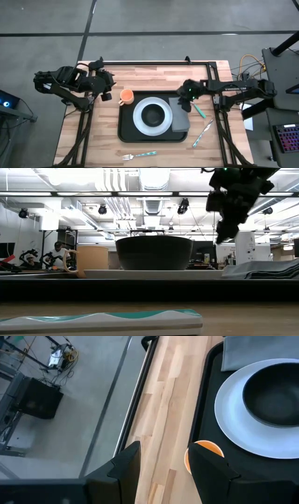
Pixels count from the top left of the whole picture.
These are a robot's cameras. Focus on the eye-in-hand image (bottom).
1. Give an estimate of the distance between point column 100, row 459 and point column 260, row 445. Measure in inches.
That's roughly 63.4 inches.
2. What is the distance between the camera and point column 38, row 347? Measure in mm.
3275 millimetres from the camera.
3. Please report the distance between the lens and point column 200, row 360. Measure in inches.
It's about 20.9 inches away.
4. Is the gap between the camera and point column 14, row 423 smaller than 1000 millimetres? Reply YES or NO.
NO
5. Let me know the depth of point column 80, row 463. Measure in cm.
183.3 centimetres, roughly.
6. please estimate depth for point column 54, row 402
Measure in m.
About 2.392 metres.
